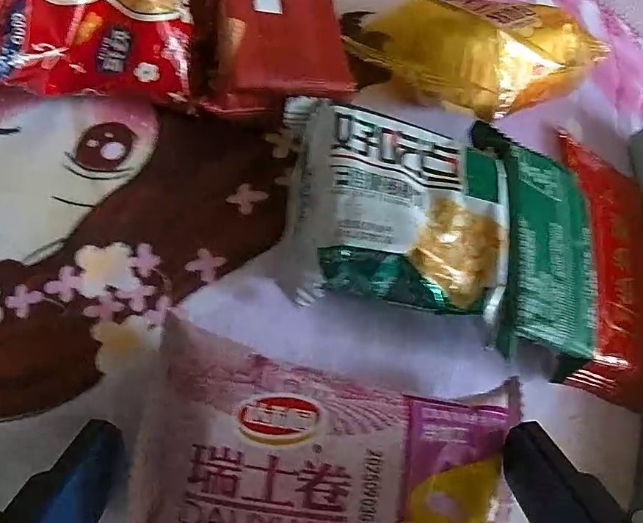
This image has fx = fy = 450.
> Which one is closer to the lens, the gold packet at 482,54 or the red packet at 615,263, in this image?
Checking the gold packet at 482,54 against the red packet at 615,263, the one with less depth is the gold packet.
> Can you see whether the pink Swiss roll packet at 313,482 or the green packet at 548,246 is farther from the camera?
Between the pink Swiss roll packet at 313,482 and the green packet at 548,246, the object deeper in the scene is the green packet.
> From this vantage point, how far off is the surface at 205,202? Report lengths in centimetres.
The distance between the lens and the surface at 205,202 is 13.2 centimeters.
